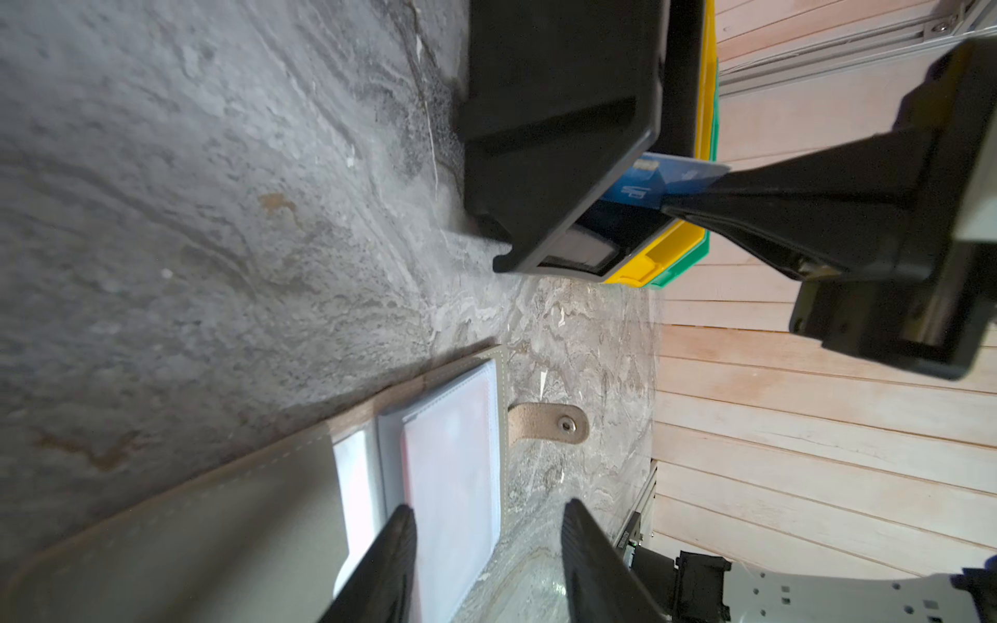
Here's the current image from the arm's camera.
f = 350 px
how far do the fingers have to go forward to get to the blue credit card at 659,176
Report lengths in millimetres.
approx. 98 millimetres
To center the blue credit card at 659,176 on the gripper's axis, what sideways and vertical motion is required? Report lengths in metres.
0.076 metres to the right, 0.073 metres up
